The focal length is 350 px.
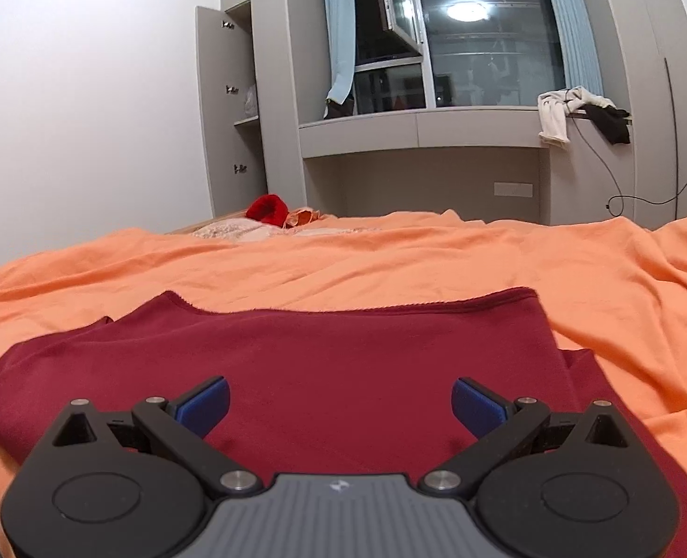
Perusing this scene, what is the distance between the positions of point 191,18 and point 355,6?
46.15 inches

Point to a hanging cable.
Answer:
[618, 195]

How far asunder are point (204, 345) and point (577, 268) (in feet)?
1.475

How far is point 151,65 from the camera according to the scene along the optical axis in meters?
1.509

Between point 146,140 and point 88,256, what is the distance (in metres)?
1.369

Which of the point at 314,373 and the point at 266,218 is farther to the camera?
the point at 266,218

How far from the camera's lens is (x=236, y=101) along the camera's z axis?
2.129m

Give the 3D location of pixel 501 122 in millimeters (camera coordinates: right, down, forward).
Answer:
(770, -781, 1458)

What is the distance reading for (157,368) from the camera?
24.1 centimetres

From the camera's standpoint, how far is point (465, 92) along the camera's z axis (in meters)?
2.163

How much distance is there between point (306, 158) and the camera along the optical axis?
6.586 ft

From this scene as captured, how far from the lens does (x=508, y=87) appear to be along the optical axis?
2.031m

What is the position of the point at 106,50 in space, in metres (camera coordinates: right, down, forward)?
(-1.263, -1.256, 1.232)

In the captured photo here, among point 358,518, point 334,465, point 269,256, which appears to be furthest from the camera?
point 269,256

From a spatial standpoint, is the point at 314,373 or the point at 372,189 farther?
the point at 372,189

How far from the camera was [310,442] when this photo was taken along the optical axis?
0.171 meters

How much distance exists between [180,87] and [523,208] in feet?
7.455

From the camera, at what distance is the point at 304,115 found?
195.7cm

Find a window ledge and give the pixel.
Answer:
[421, 127]
